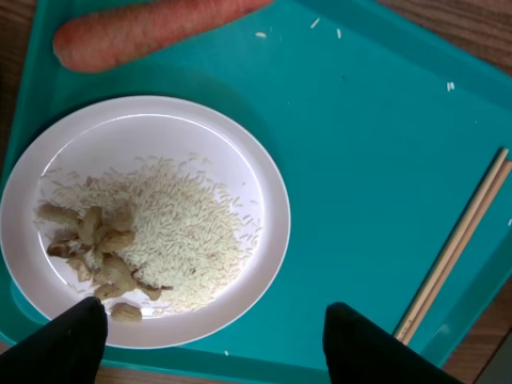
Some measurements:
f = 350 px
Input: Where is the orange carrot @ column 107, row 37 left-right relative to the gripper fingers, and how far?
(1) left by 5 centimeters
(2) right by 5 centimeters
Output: 1
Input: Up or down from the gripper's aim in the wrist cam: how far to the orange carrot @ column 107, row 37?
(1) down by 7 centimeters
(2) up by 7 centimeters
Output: 2
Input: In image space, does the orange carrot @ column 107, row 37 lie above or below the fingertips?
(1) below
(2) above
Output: 2
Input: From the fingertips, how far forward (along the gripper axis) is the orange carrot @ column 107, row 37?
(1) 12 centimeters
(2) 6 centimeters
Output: 1
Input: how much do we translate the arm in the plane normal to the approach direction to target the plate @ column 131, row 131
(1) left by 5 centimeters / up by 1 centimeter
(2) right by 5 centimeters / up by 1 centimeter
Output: 1
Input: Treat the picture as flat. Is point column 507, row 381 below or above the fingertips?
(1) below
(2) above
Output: 1
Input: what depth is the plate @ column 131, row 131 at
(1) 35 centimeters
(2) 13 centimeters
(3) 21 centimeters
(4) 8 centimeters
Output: 3
